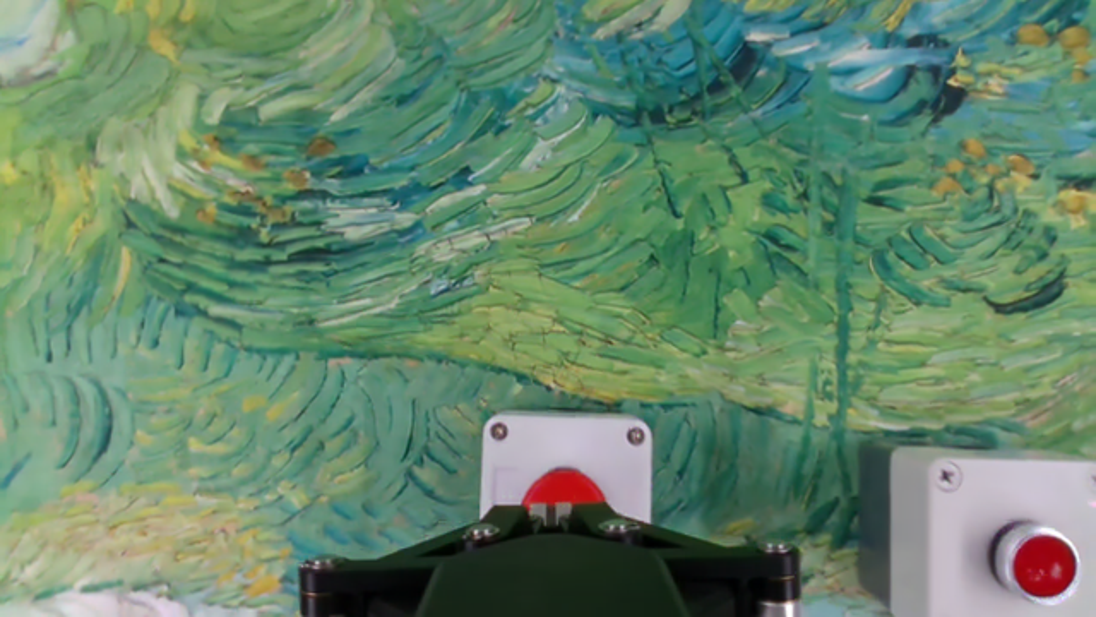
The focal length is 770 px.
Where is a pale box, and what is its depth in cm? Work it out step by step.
Location: (565, 449)
Endpoints: (482, 464), (652, 467)
Span in pixels = sqrt((652 - 482)^2 + (467 - 464)^2) = 170 px
Actual span: about 7.1 cm
Distance from the camera = focal length * actual span / span in pixels = 770 * 7.1 / 170 = 32.2 cm
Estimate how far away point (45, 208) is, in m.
0.405
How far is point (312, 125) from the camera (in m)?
0.405
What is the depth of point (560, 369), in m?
0.394
